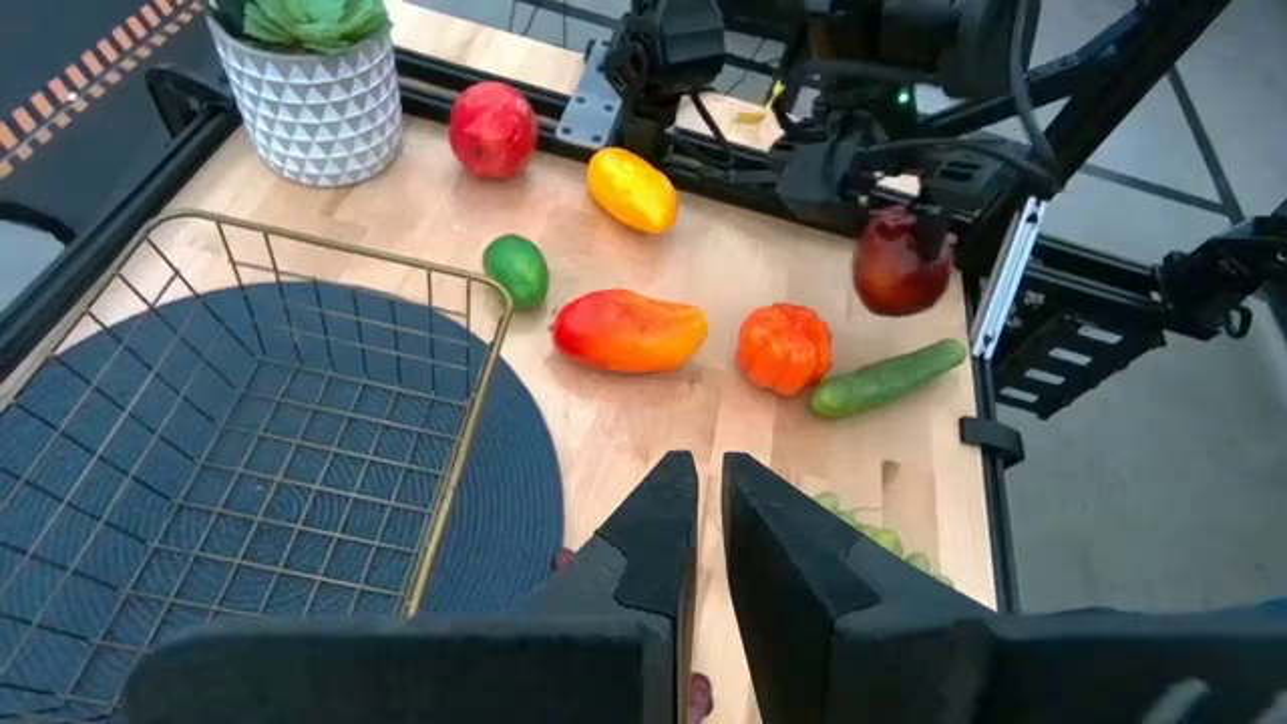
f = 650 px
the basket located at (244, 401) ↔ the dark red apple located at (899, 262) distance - 0.493 m
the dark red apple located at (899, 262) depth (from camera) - 0.498 m
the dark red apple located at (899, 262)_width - 0.073 m
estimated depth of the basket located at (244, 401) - 0.459 m
